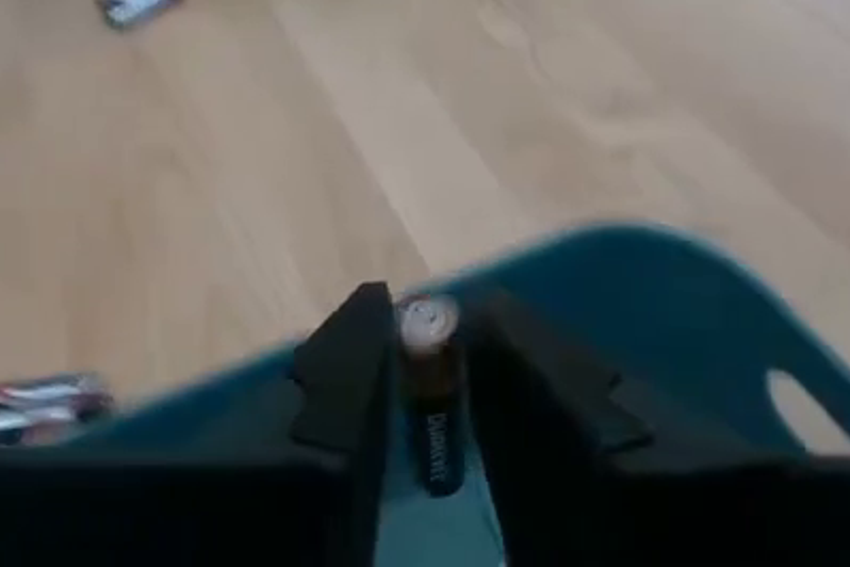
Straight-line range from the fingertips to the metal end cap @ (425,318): 1.4 centimeters.
